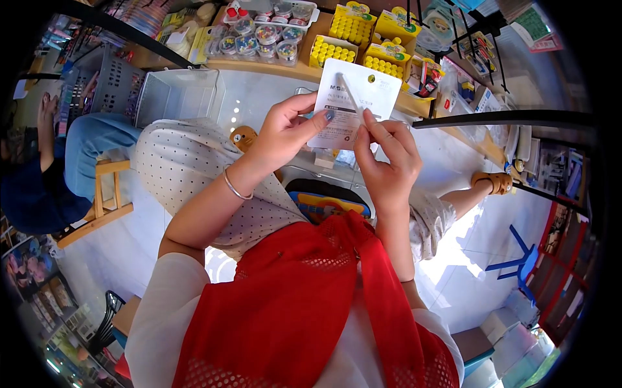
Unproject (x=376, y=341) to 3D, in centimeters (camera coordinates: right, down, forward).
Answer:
(7.8, 15.0, 15.0)

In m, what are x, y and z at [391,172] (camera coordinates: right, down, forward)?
(0.096, -0.023, 0.192)

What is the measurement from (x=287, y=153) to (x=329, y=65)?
115 mm

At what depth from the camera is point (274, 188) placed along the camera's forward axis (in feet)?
1.512

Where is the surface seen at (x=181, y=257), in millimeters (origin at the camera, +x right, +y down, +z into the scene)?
(-187, 101, 263)

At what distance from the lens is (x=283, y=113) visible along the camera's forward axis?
8.63 inches

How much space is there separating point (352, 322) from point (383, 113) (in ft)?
0.861

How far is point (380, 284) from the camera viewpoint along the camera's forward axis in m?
0.206

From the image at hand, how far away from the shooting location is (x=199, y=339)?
136 mm

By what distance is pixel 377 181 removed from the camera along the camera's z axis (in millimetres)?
211

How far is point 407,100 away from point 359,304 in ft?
2.160

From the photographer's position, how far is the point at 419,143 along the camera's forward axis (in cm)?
69.2

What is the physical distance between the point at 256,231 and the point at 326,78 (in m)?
0.296

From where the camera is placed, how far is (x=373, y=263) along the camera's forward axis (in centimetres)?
22.4

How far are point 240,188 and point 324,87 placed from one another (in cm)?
16.7

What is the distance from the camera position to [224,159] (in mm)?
362

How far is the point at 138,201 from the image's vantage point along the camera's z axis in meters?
0.814

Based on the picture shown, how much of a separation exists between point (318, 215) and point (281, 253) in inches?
8.44
